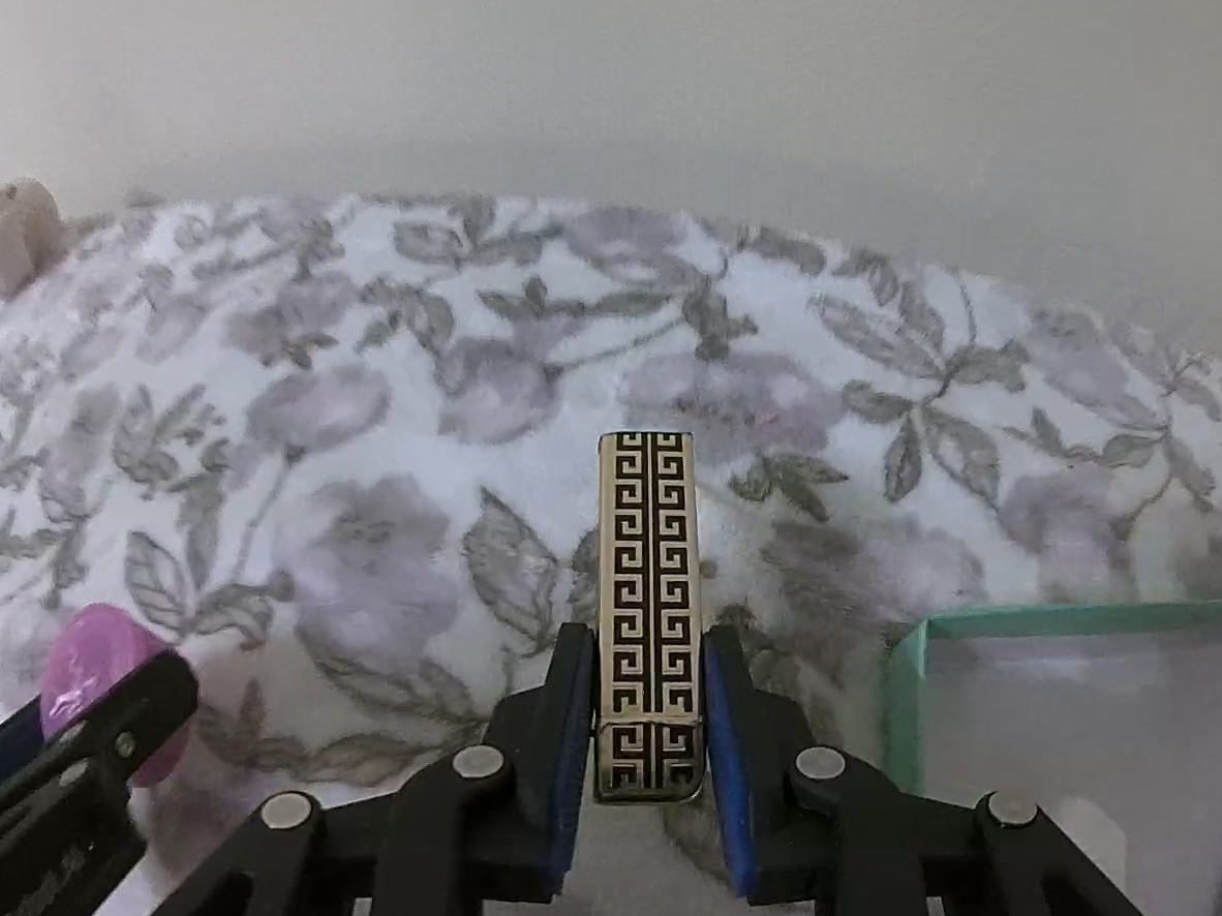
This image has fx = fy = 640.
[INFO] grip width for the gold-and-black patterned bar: 2 centimetres.
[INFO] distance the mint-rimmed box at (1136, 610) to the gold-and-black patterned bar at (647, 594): 14 centimetres.
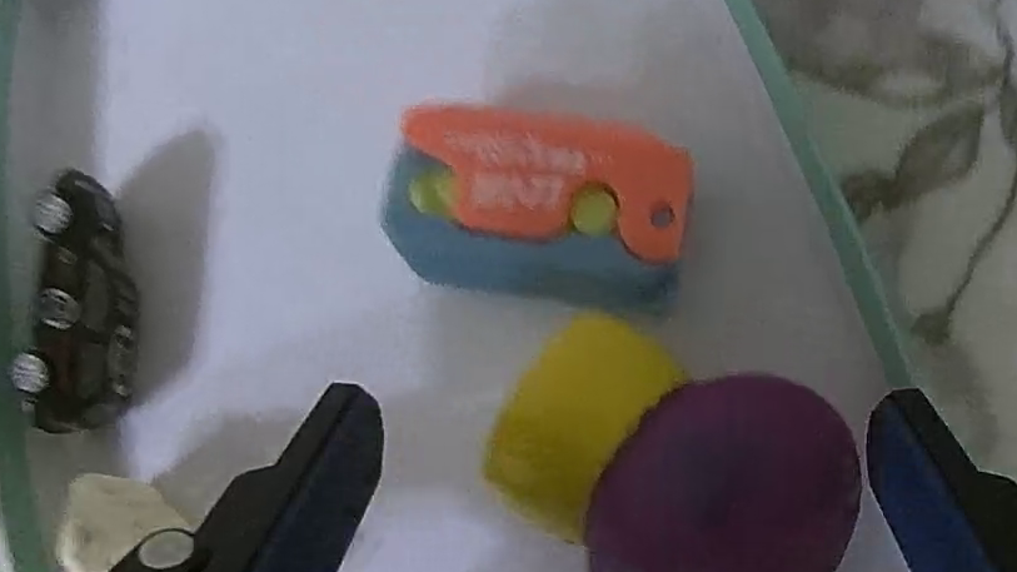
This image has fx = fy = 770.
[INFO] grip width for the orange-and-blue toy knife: 4 centimetres.
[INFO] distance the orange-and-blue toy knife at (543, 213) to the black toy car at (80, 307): 13 centimetres.
